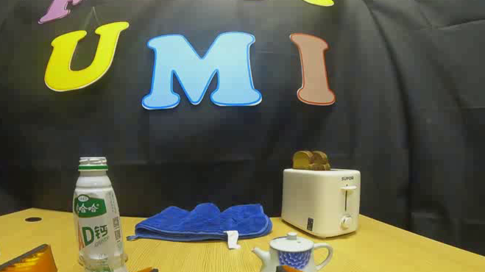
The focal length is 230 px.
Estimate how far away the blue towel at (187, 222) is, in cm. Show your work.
Physical size ≈ 31.4 cm
Endpoints: (140, 222), (271, 222)
Size in the image = 271 - 140 = 131 px
Distance from the camera = focal length * physical size / size in the image = 230 * 31.4 / 131 = 55.1 cm
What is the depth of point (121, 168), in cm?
67.8
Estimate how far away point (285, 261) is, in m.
0.264
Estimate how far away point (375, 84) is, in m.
0.629
